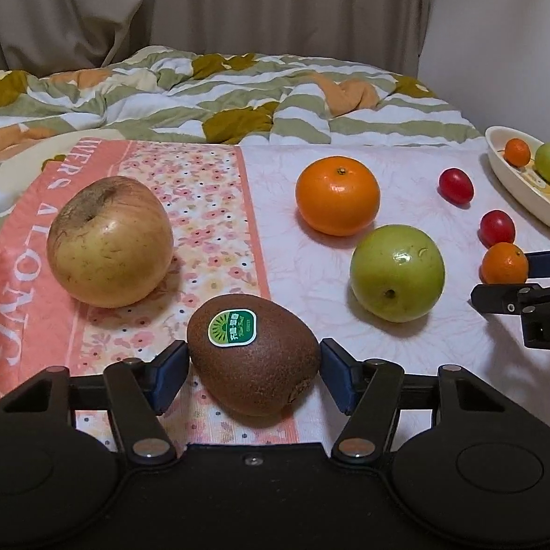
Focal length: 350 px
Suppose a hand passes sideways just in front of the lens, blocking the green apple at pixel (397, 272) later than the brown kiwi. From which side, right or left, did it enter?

Left.

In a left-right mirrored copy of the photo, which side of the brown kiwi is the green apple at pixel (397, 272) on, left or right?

Left.

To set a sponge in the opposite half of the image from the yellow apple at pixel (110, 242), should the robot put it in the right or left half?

Right.

